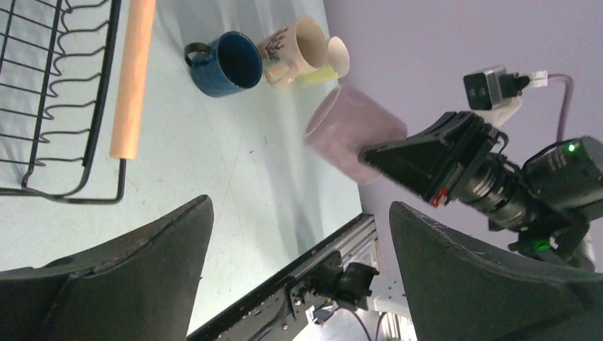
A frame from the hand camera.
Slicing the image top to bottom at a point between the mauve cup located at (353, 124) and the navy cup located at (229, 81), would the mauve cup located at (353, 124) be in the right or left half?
right
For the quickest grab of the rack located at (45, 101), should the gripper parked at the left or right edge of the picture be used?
left
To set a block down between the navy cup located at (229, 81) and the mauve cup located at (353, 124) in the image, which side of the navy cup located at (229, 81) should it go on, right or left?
right
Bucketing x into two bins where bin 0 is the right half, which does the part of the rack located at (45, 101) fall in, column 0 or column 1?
column 1
